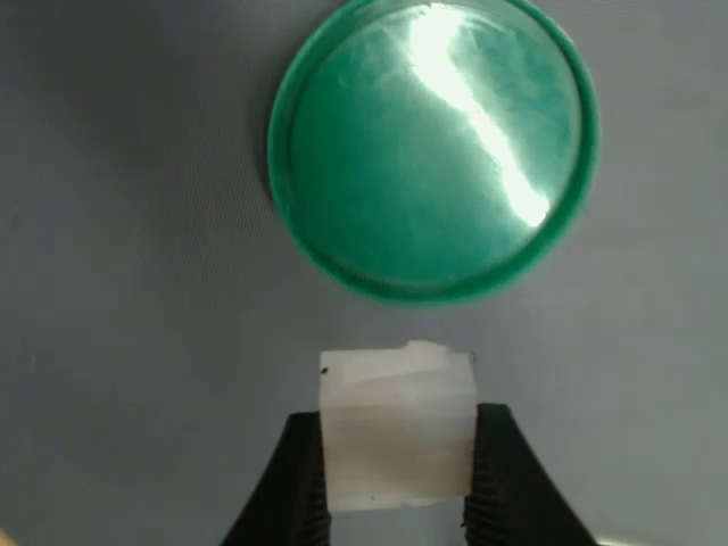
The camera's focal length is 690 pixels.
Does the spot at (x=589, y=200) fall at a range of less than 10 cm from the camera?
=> no
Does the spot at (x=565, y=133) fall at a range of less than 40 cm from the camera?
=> yes
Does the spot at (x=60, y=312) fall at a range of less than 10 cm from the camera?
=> no
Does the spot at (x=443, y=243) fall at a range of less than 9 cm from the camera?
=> no
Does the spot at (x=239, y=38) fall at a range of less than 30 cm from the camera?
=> yes
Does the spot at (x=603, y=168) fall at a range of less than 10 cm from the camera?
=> no
